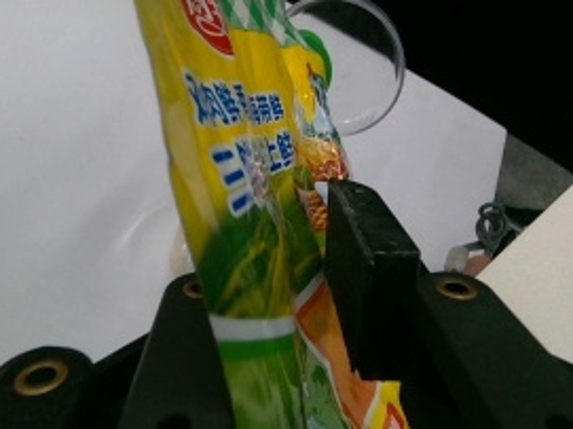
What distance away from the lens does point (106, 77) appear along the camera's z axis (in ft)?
1.259

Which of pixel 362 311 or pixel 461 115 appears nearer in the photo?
pixel 362 311

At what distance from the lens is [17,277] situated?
278mm

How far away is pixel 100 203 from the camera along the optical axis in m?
0.323

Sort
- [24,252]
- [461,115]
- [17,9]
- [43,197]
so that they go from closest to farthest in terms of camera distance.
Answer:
[24,252], [43,197], [17,9], [461,115]

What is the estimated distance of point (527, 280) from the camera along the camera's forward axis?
0.140 m

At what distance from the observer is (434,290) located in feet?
0.254

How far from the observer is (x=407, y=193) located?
1.430ft

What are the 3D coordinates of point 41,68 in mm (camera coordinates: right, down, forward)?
(-203, -121, 364)

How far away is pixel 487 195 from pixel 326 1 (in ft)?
1.023

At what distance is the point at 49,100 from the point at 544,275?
14.01 inches

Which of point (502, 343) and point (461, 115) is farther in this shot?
point (461, 115)

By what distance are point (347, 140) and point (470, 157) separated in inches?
5.63

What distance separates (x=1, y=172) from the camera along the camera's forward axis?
0.308 meters

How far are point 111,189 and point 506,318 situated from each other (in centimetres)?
31.0

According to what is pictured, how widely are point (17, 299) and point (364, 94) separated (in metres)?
0.243

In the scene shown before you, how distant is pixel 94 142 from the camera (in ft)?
1.138

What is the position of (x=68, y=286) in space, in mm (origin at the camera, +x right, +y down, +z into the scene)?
(-141, 46, 287)

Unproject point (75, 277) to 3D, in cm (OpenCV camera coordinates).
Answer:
(-13.8, 4.1, 29.0)

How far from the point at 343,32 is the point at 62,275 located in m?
0.228

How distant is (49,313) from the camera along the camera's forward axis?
274 mm

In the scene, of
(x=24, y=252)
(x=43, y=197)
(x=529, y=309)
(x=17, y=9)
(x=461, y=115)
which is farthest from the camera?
(x=461, y=115)

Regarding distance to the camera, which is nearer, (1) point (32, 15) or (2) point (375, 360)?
(2) point (375, 360)
